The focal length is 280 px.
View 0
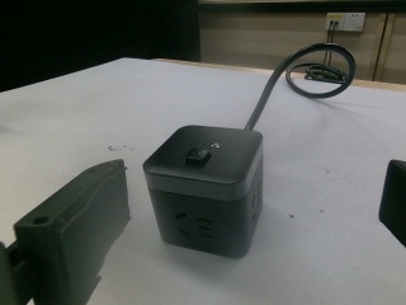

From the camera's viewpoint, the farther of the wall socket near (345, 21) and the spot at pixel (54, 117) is the wall socket near (345, 21).
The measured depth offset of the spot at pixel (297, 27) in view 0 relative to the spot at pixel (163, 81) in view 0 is 942 mm.
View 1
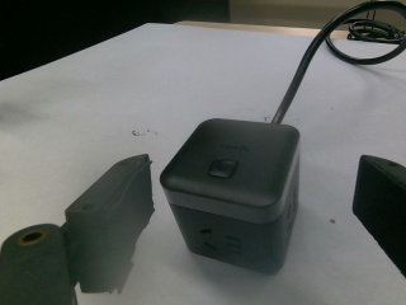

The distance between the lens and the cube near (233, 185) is 121 mm.
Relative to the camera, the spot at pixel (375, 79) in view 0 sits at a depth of 1328 mm.
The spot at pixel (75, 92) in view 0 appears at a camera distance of 478 mm.
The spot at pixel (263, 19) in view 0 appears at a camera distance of 1520 mm.
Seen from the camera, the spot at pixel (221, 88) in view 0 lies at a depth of 433 mm.
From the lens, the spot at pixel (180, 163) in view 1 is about 140 mm away.
